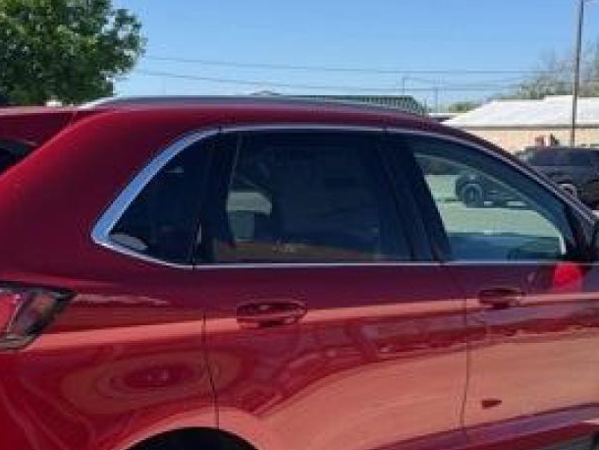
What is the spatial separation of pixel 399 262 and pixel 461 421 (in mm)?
626

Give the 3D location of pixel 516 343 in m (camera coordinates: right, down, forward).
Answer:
(0.77, 0.43, 4.11)

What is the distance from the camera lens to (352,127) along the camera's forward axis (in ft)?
12.5

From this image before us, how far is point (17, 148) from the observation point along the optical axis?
9.42ft

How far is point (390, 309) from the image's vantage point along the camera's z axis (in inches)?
140

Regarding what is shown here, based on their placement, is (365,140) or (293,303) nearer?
(293,303)

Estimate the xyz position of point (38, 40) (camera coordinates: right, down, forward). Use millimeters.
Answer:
(-9812, -6920, 42514)

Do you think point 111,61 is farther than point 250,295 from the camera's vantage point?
Yes

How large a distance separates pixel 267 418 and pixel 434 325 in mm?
825

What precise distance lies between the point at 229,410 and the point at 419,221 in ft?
3.83

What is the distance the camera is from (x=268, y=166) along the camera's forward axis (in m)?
3.44

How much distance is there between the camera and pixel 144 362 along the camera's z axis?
281 cm

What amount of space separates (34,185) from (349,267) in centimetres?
111

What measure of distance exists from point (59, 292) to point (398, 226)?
4.75ft

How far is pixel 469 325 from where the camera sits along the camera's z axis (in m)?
3.88

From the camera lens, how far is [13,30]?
1660 inches

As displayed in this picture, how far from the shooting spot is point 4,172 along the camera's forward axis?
110 inches

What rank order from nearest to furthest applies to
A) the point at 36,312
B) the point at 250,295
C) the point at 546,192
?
the point at 36,312
the point at 250,295
the point at 546,192

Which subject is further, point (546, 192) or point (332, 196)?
point (546, 192)

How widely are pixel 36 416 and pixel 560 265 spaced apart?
2.45 meters

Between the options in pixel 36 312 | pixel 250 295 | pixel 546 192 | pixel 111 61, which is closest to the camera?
pixel 36 312

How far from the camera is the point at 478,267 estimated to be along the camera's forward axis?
4.00m

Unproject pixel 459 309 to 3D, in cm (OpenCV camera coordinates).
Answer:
(53, 29, 384)
